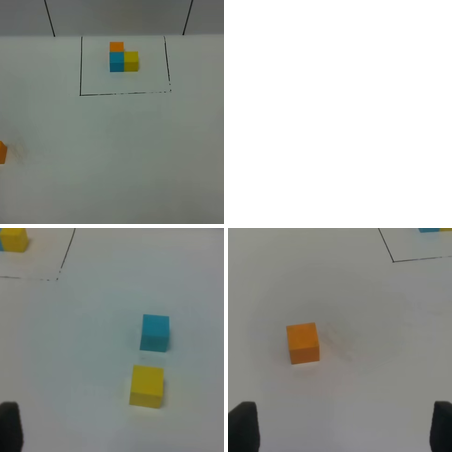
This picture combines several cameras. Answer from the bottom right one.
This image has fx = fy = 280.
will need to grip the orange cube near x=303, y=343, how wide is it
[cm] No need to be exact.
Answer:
About 4 centimeters
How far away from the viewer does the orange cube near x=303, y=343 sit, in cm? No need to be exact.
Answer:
About 36 centimeters
